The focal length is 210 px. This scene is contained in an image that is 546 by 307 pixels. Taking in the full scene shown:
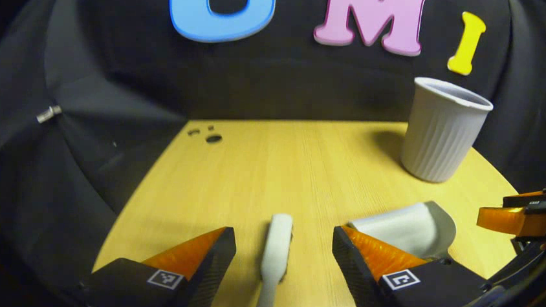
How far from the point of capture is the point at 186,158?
0.586 meters

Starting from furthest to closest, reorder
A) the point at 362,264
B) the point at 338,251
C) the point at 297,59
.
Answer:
the point at 297,59 → the point at 338,251 → the point at 362,264

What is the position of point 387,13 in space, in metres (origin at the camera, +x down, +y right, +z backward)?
(-0.422, 0.309, -0.370)

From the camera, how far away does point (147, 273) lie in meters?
0.071

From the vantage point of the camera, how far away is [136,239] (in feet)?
1.047

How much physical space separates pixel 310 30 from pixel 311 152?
15.42 inches

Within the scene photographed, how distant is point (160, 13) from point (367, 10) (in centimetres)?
56.3

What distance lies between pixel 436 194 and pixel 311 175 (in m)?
0.334

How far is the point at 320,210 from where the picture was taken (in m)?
0.401

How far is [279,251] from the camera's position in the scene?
276mm

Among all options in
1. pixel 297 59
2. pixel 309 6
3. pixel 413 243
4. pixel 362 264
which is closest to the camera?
pixel 362 264

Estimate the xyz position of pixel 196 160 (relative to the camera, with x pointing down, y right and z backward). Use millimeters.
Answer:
(26, -220, -571)

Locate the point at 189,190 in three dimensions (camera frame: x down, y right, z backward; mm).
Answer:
(103, -201, -463)

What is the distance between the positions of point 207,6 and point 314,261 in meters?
0.663

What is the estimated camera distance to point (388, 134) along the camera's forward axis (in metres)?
0.665

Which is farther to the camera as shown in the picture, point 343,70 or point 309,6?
point 343,70

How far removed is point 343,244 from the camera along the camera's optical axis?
12.5 centimetres

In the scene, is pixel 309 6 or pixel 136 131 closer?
pixel 309 6

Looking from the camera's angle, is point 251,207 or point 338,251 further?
point 251,207

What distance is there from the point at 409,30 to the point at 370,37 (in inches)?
5.08

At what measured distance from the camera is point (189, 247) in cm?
11.6

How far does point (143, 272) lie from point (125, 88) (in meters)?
0.763

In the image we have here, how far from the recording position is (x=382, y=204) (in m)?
0.394
